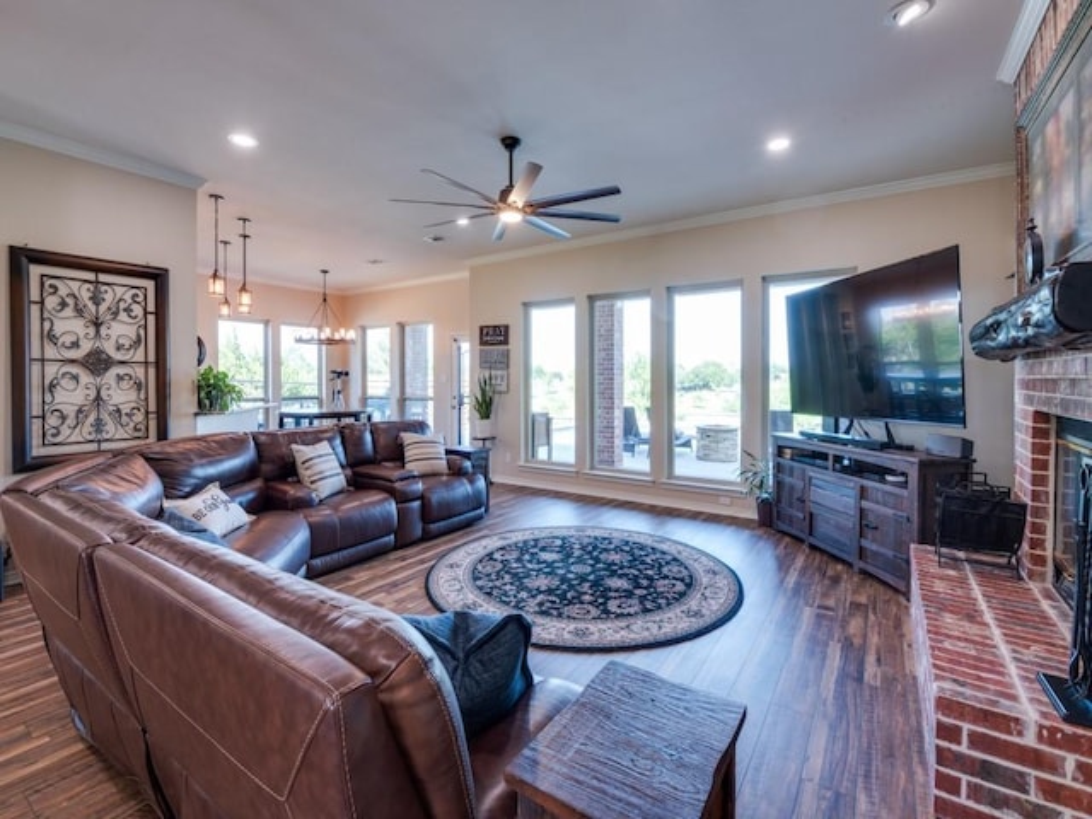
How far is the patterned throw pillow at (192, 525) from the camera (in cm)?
226.8
